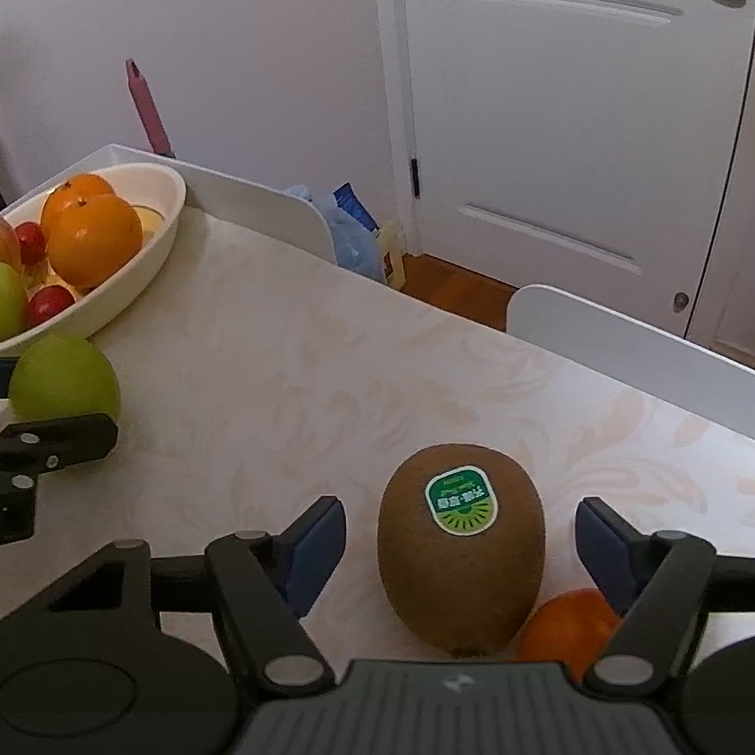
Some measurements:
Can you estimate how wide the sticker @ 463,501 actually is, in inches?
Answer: 0.7in
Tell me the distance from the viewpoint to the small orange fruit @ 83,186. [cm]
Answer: 29.4cm
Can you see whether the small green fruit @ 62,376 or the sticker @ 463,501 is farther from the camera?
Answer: the small green fruit
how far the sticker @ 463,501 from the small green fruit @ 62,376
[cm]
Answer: 16.2cm
